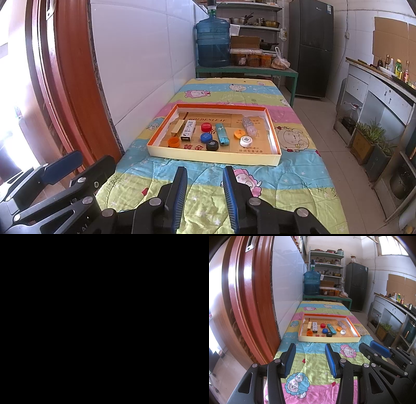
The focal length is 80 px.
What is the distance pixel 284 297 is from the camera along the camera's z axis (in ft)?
1.237

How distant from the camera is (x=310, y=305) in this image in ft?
2.567

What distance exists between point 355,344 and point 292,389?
32.7cm

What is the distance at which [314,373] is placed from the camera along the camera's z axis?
0.737 ft

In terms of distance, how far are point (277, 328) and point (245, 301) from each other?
179mm

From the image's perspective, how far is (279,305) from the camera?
0.322m

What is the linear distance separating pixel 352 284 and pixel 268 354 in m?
2.349

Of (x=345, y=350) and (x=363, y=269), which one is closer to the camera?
(x=345, y=350)

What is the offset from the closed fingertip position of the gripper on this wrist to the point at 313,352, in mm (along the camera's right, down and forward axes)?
(9, 75, 173)

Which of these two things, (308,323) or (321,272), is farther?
(321,272)

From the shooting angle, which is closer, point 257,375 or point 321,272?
point 257,375

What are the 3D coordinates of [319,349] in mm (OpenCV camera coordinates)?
(36, 103, 315)

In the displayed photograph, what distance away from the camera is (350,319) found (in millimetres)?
564

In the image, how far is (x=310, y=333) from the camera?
1.305ft

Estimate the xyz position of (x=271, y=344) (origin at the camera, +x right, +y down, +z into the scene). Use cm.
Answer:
(-15.0, 7.6, 27.0)

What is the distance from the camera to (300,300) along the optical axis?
92.1cm

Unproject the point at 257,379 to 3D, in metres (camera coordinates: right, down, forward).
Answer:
(-0.050, 0.052, 0.049)

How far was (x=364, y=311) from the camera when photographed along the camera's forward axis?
2145 mm

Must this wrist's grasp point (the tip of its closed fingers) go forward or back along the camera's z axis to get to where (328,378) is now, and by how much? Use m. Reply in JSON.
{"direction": "forward", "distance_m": 0.078}

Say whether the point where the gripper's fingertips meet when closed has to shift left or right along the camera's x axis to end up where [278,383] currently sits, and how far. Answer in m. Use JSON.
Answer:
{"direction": "left", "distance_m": 0.026}

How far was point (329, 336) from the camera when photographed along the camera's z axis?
37.9 cm

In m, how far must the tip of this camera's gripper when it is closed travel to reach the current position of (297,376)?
0.158

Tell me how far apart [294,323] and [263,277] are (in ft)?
1.083

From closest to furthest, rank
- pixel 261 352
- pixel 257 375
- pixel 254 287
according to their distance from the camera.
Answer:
pixel 257 375
pixel 254 287
pixel 261 352

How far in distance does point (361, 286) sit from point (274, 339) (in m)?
2.491

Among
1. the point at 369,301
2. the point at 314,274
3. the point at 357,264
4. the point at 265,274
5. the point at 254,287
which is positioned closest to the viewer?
the point at 254,287

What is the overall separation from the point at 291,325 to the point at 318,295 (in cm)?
91.3
